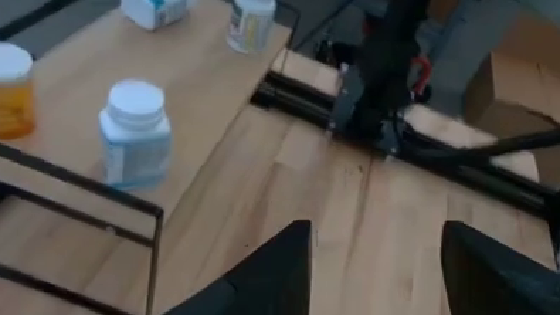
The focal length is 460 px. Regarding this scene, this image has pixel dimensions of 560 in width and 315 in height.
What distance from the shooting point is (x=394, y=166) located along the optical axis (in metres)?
0.747

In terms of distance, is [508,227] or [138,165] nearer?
[138,165]

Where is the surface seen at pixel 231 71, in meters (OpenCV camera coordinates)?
(-0.055, -0.101, 0.558)

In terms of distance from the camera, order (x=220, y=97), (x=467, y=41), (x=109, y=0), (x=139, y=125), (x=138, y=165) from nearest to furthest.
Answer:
1. (x=139, y=125)
2. (x=138, y=165)
3. (x=220, y=97)
4. (x=109, y=0)
5. (x=467, y=41)

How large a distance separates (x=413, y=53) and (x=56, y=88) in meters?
0.458

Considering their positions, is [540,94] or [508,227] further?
[540,94]

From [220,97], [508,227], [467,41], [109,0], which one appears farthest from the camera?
[467,41]

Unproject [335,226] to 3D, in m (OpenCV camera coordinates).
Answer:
(0.077, 0.094, 0.625)

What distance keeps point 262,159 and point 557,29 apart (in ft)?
7.862

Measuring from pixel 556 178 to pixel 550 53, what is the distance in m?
0.731

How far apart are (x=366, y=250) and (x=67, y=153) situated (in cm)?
37.6

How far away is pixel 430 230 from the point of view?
2.182ft

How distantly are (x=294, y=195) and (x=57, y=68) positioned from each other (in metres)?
0.321

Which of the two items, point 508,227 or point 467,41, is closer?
point 508,227

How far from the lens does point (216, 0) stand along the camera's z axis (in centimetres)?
66.4

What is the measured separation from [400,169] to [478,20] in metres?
3.430

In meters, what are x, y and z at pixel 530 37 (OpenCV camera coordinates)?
(1.415, -0.680, 2.434)

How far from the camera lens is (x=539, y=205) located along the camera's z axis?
75.4 centimetres

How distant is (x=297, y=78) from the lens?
83.2 cm

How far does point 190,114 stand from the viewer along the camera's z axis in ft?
1.599

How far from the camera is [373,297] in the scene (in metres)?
0.559

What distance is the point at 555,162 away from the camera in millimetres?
2216

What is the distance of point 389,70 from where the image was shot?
658mm
